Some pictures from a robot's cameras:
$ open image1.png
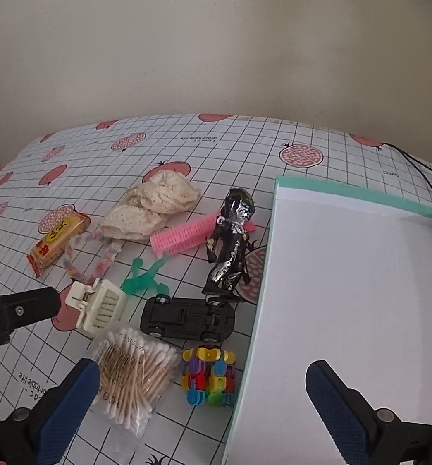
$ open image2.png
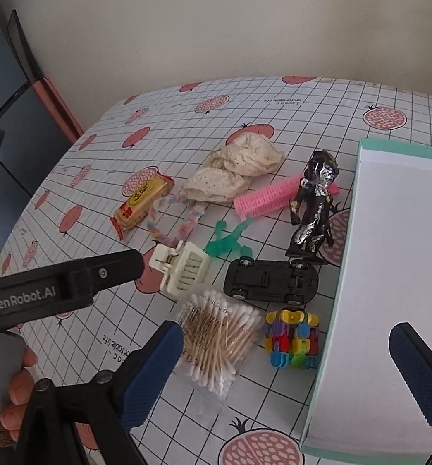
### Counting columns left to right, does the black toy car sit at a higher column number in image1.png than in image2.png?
no

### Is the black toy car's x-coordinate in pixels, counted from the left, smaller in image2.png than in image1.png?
no

